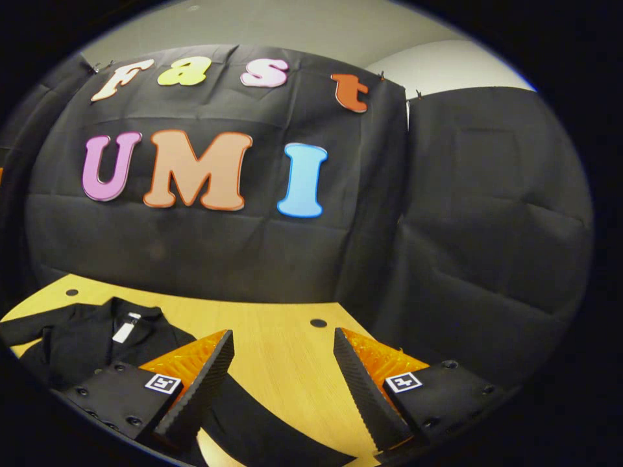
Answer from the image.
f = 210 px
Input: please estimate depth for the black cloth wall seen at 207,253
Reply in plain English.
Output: Along the camera's viewing axis, the black cloth wall seen at 207,253 is 67.4 centimetres out.
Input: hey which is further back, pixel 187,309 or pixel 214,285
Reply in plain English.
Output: Comparing pixel 187,309 with pixel 214,285, the object at greater depth is pixel 214,285.
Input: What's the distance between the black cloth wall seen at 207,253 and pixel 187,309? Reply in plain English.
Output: The black cloth wall seen at 207,253 and pixel 187,309 sit about 23.3 centimetres from each other.
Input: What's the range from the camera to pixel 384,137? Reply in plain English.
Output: The depth of pixel 384,137 is 81.0 centimetres.
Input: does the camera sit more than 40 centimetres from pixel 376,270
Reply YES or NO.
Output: YES
